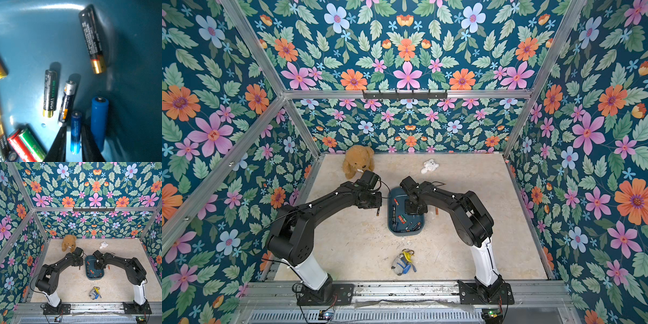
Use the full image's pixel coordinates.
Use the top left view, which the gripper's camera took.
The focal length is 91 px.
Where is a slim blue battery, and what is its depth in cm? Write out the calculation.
Position in the image: (75, 134)
Opposite edges: (74, 154), (76, 110)
Span in the image = √((76 - 74)² + (154 - 110)²) = 44 px
True span ≈ 4.3 cm
Depth = focal length × true span / span in the image = 91 × 4.3 / 44 = 8.9 cm
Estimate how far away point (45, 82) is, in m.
0.079
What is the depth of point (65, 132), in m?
0.089
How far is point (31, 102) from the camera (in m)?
0.095
